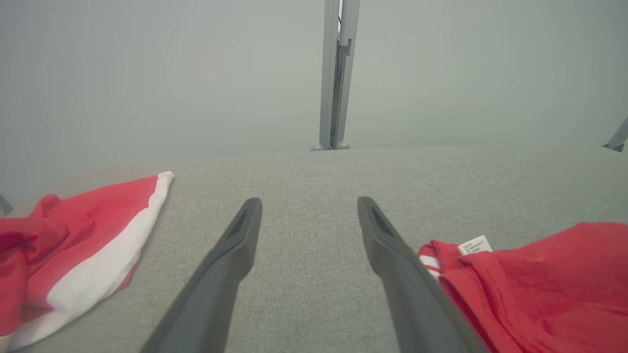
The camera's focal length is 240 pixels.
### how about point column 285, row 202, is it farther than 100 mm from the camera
yes

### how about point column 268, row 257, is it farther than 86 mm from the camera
yes

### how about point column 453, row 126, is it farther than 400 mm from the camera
yes

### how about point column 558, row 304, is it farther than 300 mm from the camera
no

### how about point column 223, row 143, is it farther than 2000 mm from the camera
no

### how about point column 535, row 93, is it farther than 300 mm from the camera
yes

